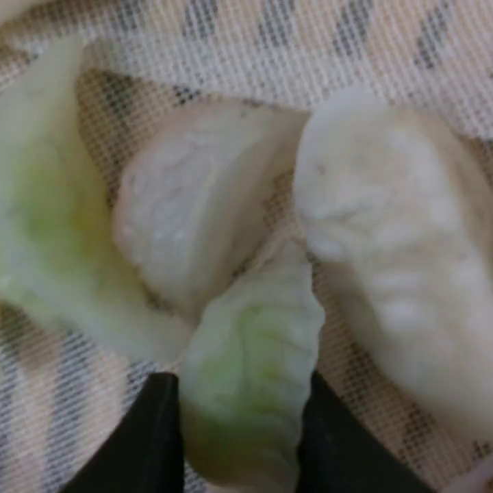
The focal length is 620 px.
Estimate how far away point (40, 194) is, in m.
0.11
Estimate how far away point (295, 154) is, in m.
0.12
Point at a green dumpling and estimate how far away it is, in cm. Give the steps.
Pixel: (248, 370)
Edges: (186, 355), (310, 376)
Span in the image = sqrt((310 - 186)**2 + (376 - 355)**2) = 126 px
Physical span ~ 2.0 cm
Distance from the camera = focal length * physical span / span in the image = 620 * 2.0 / 126 = 9.8 cm
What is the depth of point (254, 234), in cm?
12.0
